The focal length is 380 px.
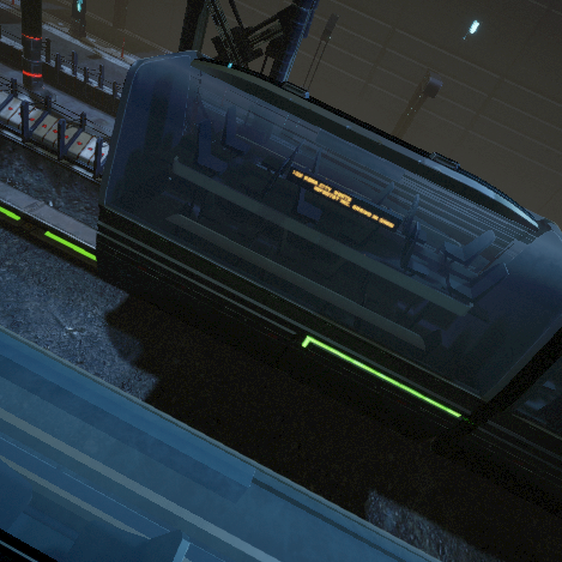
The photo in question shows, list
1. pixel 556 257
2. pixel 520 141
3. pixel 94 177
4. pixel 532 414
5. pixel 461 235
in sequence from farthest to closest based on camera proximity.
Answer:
pixel 520 141
pixel 461 235
pixel 94 177
pixel 532 414
pixel 556 257

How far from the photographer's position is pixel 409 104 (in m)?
19.6

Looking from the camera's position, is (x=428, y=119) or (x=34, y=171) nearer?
(x=34, y=171)

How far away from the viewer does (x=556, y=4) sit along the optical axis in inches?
637

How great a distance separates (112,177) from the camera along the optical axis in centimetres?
682

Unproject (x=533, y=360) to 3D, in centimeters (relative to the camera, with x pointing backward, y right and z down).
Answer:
(-695, 443, 134)

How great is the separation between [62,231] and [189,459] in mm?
9122

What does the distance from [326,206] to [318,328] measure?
2481 millimetres

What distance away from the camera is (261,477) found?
26.4 feet

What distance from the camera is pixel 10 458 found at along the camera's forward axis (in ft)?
12.9

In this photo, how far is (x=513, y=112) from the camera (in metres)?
19.1

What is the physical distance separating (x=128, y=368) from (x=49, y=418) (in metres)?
1.68

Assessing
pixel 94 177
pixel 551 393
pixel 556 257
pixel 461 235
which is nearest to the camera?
pixel 556 257

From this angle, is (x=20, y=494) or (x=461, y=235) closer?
(x=20, y=494)

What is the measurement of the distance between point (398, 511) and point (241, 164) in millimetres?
7980

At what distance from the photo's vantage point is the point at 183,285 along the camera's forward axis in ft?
25.4

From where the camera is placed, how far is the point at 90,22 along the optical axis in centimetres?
2071

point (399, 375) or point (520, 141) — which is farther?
point (520, 141)

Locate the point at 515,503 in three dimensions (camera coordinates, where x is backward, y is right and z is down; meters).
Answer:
(-9.82, 5.61, 5.25)

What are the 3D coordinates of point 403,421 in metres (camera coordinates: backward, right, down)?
(-8.29, 2.52, 2.84)

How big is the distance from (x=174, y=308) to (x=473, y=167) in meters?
19.8

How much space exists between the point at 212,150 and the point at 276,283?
3.09m

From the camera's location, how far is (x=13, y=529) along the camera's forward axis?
2.74m
